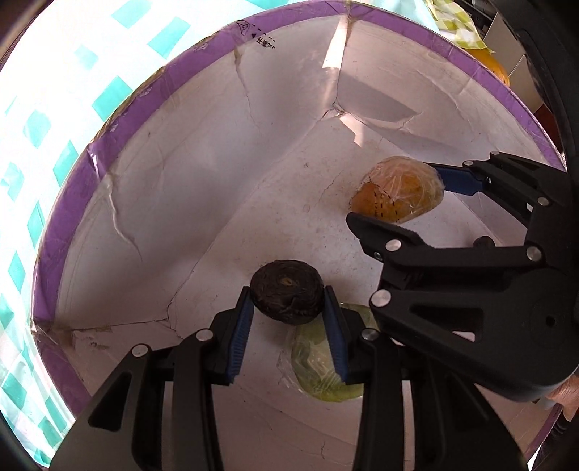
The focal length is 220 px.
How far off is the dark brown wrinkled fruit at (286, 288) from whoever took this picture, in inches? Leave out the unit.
4.1

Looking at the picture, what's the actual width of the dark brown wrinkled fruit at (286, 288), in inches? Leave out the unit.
1.4

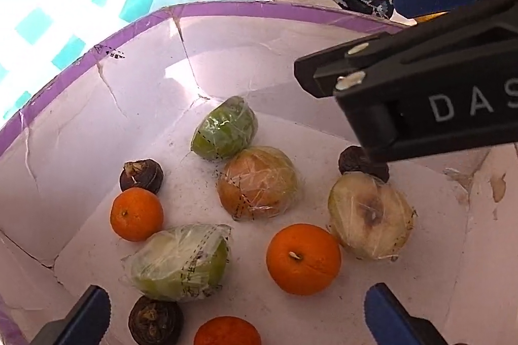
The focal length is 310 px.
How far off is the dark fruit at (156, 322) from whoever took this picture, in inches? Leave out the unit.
6.9

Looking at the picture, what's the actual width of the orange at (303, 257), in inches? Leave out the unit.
1.8

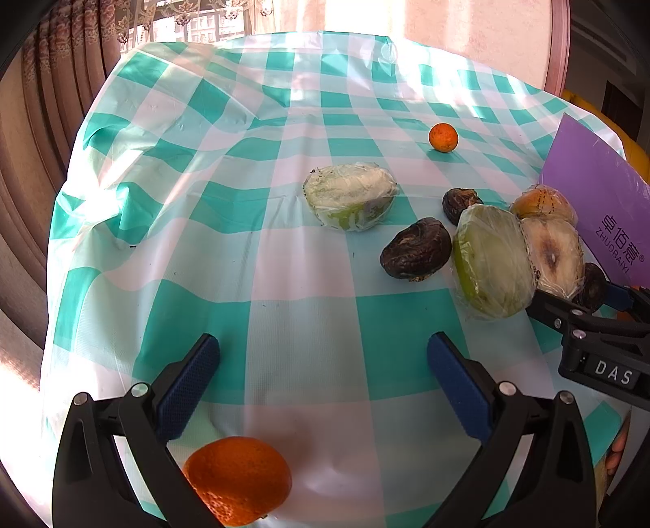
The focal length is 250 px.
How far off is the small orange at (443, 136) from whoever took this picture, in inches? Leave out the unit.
9.6

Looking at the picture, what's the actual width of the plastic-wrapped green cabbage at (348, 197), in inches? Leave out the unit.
2.1

